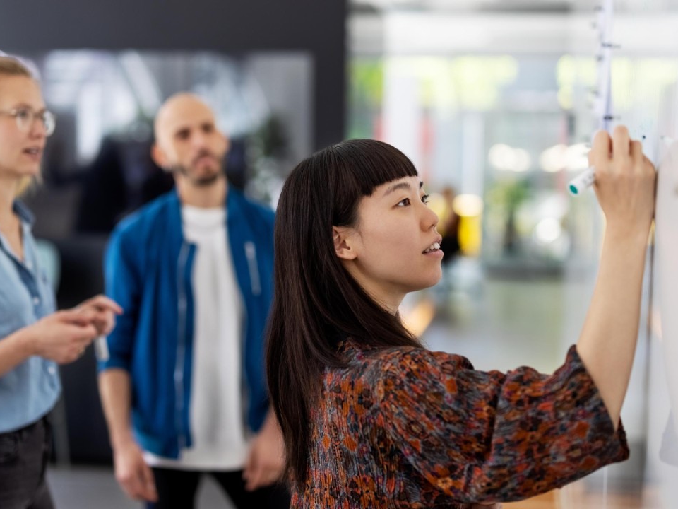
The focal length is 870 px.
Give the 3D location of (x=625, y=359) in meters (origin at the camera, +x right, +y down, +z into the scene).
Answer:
(0.33, 0.12, 1.02)

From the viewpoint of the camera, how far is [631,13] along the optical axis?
5.47 ft

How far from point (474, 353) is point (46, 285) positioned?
6446mm

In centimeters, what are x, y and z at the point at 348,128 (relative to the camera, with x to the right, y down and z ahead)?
(5, -73, 505)

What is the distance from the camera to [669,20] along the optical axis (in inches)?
56.0

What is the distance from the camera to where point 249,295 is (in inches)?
107

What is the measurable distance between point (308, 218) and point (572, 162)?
2.52 metres

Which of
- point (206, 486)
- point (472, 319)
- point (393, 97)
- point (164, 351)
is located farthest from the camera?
point (393, 97)

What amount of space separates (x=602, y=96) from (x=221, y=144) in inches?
66.0

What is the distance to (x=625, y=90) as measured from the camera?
5.35ft

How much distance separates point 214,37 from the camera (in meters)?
4.85

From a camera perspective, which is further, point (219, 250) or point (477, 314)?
point (477, 314)

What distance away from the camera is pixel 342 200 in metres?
1.29

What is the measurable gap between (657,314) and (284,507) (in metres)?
1.50

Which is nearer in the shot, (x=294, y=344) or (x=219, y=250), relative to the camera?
(x=294, y=344)

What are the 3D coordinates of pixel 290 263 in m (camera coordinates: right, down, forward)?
(-0.07, 0.01, 1.34)

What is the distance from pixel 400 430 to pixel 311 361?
24cm

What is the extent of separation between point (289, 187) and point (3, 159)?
0.97 m

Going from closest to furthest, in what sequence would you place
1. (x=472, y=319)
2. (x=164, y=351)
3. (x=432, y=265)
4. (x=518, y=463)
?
(x=518, y=463) → (x=432, y=265) → (x=164, y=351) → (x=472, y=319)

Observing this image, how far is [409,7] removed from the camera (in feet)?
41.6

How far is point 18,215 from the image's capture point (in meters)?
2.20

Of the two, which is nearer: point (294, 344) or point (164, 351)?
point (294, 344)

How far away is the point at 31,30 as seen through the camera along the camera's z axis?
4951 mm
